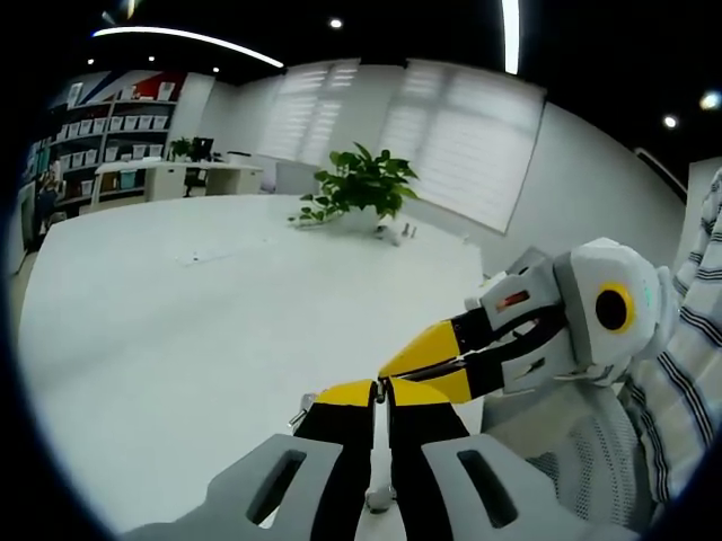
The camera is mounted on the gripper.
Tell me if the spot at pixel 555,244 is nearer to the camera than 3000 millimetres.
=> yes
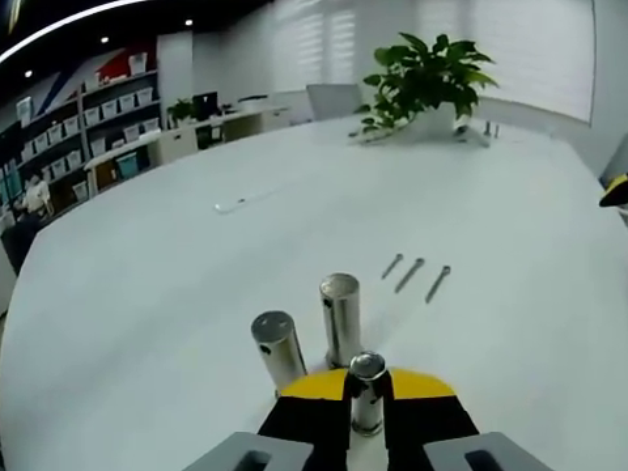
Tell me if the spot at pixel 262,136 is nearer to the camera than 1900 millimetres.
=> yes
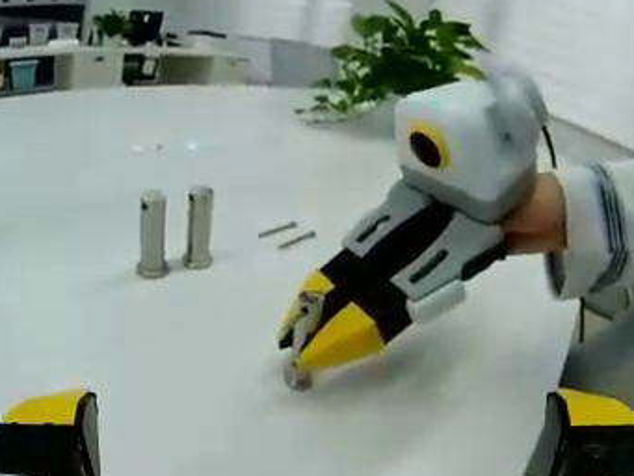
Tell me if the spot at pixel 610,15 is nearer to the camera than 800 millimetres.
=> no
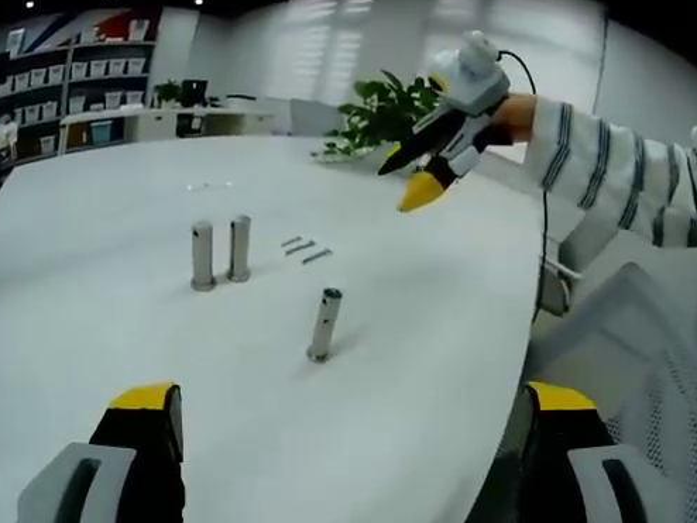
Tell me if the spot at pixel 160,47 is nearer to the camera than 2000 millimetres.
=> no
